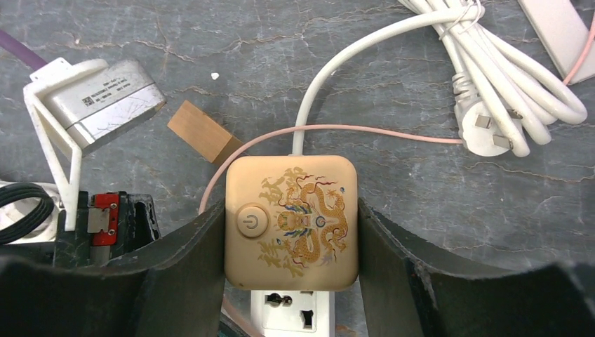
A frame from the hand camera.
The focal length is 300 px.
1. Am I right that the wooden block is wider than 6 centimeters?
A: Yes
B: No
B
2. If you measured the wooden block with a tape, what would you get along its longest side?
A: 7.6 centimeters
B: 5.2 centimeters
B
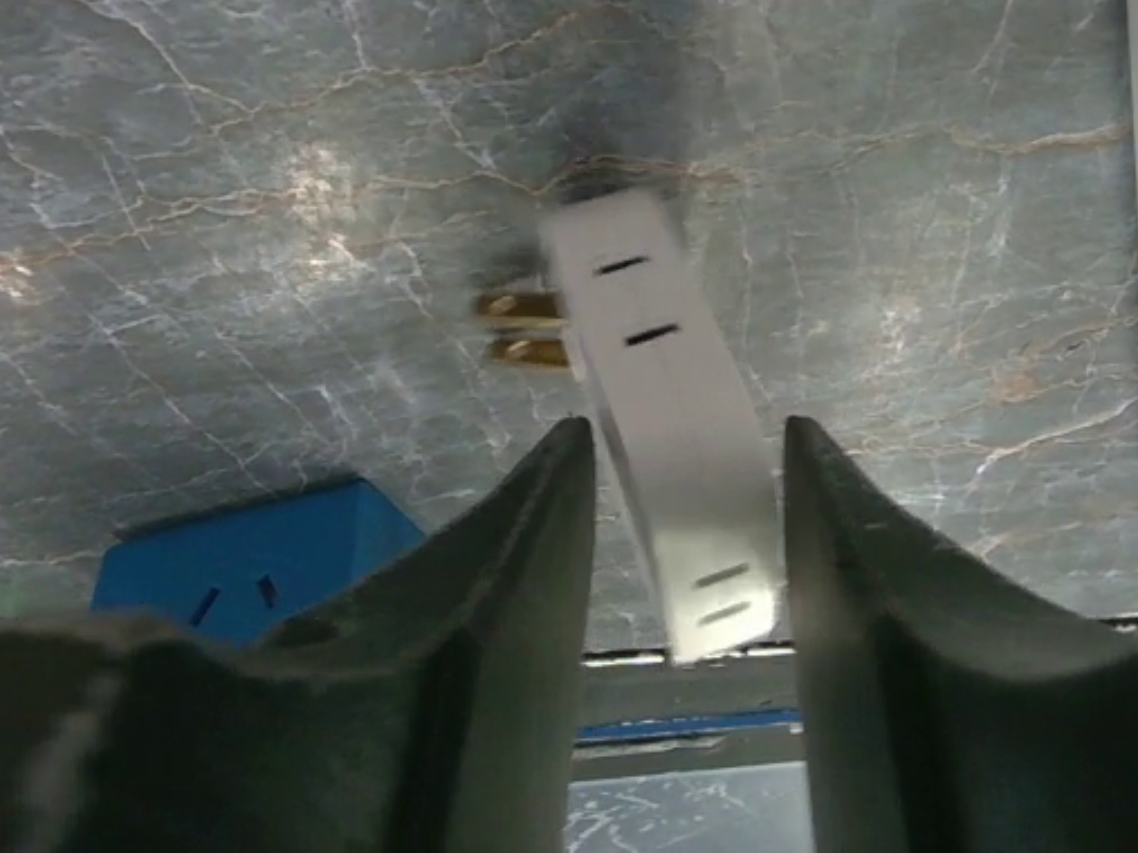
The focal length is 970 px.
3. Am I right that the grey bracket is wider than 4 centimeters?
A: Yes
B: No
B
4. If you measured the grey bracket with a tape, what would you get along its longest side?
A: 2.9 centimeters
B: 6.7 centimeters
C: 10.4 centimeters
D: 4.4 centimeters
B
